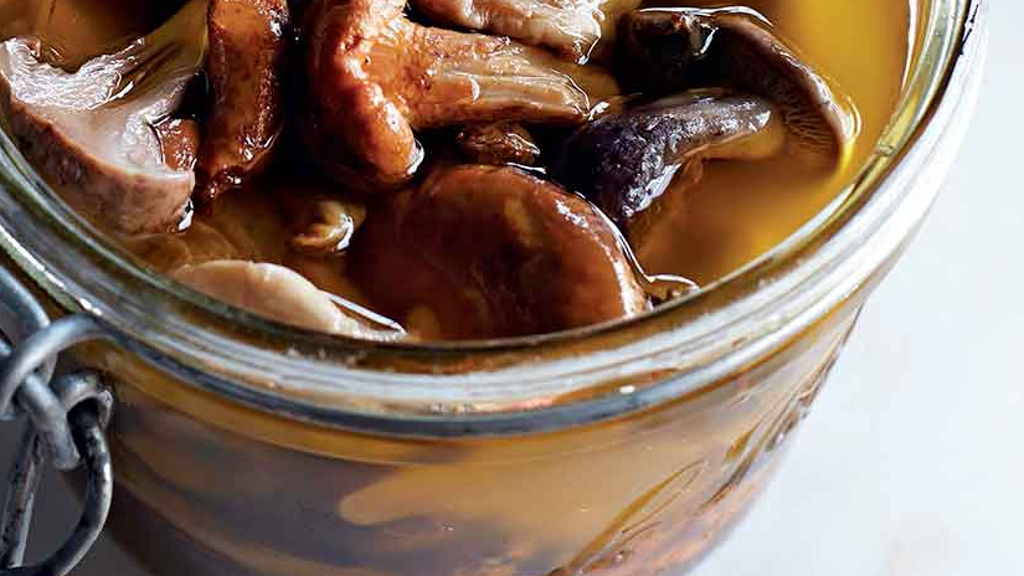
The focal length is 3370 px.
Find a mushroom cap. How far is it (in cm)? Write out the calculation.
Location: (495, 255)
Edges: (354, 243), (641, 277)
Size in pixels = √((641 - 354)² + (277 - 243)²) = 289 px
Actual size ≈ 2.8 cm
Distance from the camera = focal length × actual size / size in pixels = 3370 × 2.8 / 289 = 32.7 cm
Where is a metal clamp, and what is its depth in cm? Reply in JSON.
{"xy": [11, 392], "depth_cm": 31.6}
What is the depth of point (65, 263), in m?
0.32
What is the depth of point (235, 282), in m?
0.32
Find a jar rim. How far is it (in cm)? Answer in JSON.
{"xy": [374, 365], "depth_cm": 31.2}
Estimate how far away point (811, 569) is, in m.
0.40
